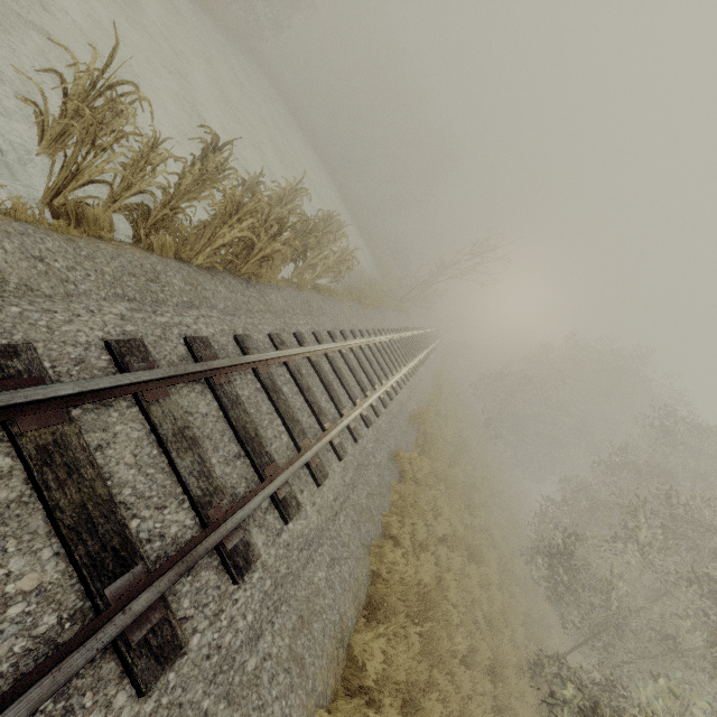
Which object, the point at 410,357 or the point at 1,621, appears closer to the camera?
the point at 1,621

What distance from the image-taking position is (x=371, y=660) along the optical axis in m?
4.61

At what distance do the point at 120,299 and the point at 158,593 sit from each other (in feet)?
9.87

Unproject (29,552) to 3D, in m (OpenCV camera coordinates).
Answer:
(-1.95, 1.15, 2.13)

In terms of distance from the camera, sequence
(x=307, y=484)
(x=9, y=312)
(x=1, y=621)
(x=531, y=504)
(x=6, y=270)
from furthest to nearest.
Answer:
(x=531, y=504) > (x=307, y=484) > (x=6, y=270) > (x=9, y=312) > (x=1, y=621)

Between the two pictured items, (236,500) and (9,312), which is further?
(236,500)

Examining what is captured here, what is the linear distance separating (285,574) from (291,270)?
9.62 m

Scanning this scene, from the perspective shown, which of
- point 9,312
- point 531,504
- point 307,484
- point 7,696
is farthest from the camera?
point 531,504

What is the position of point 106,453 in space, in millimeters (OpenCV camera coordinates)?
(-1979, 745, 2820)

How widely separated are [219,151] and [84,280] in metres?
5.04

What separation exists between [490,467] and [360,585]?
22.1 meters

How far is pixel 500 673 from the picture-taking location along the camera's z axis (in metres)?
8.10

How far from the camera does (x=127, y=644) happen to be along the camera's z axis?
7.40 feet

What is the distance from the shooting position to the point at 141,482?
293 cm

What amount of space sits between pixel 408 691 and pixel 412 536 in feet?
9.78

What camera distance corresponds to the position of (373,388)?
389 inches

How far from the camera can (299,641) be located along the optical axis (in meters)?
3.64

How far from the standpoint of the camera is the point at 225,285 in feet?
20.2

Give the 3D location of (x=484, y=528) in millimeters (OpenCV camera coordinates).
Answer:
(5375, 7238, 15289)

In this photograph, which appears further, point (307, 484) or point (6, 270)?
point (307, 484)

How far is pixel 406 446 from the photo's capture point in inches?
406

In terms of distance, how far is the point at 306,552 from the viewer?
4.32 metres
